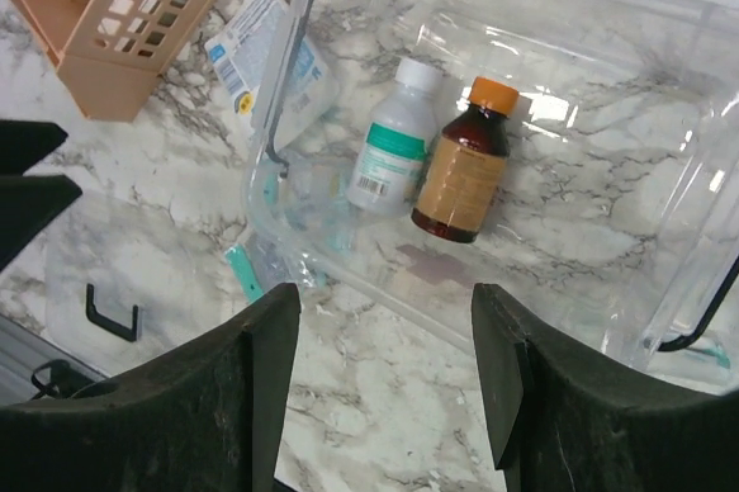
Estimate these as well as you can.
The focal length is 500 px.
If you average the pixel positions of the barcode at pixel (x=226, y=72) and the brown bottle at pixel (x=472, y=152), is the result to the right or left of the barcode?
right

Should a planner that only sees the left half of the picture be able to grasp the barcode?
yes

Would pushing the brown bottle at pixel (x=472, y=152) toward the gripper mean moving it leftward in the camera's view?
yes

